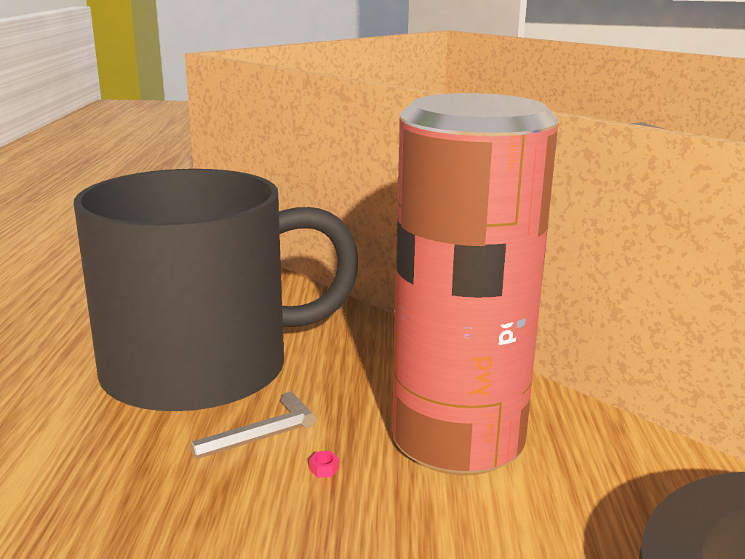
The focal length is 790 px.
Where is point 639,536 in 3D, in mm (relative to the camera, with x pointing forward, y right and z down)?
(266, 90, 87)

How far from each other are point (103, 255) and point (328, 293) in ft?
0.35

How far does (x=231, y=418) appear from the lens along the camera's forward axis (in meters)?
0.33

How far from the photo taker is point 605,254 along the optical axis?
32.5 centimetres

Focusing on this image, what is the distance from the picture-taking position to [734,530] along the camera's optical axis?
0.804 feet

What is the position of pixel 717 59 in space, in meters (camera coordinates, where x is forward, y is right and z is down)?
(0.517, 0.226, -0.144)

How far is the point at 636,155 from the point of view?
304 mm

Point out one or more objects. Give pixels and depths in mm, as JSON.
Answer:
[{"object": "can", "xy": [469, 276], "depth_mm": 261}, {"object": "nut", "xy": [324, 464], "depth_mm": 301}]

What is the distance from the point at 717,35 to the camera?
189.9 cm

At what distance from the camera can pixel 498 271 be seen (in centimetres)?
26.1

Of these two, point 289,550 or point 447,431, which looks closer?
point 289,550

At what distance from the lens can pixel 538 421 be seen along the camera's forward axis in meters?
0.33

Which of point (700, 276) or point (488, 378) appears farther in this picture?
point (700, 276)

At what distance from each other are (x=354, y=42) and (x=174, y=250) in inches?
13.28

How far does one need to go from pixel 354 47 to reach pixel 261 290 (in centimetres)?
31.6

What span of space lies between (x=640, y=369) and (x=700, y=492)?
0.08m

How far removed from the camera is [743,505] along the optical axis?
244mm

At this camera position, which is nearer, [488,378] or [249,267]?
[488,378]
